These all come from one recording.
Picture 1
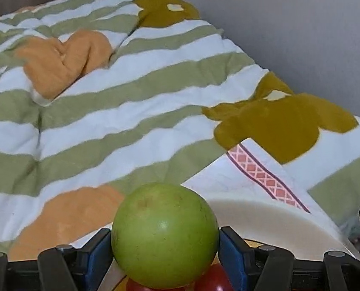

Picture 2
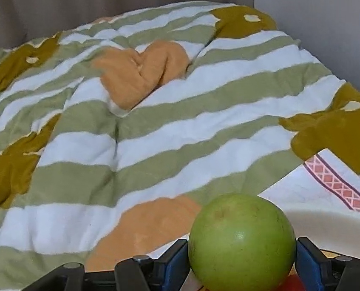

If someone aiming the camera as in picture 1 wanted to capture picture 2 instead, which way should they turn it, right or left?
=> Left.
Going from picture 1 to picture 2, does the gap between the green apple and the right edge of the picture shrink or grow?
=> Shrink.
